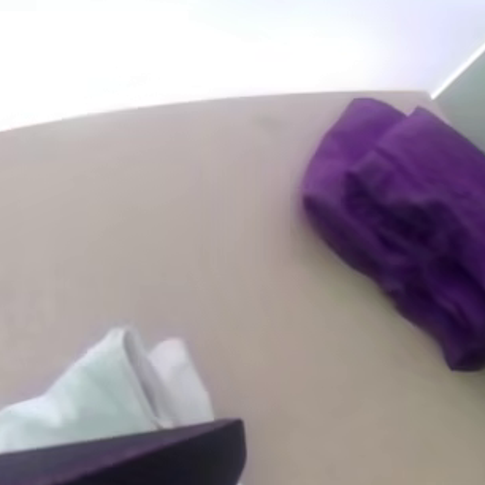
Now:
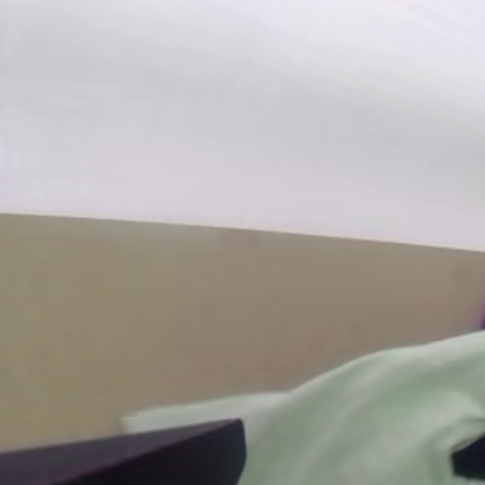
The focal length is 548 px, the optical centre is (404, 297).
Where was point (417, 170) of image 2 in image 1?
[198, 11]
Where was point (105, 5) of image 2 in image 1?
out of view
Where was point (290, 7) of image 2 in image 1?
out of view
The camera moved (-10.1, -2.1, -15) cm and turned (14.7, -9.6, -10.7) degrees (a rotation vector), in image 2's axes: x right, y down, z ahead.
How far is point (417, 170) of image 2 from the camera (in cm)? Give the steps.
Same point in image 1: (198, 11)
Lens distortion: too large to triangulate
Depth by eye ≈ 75.2 cm
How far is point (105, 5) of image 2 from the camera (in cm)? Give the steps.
Same point in image 1: out of view, so can't triangulate
Depth by eye ≈ 37.1 cm
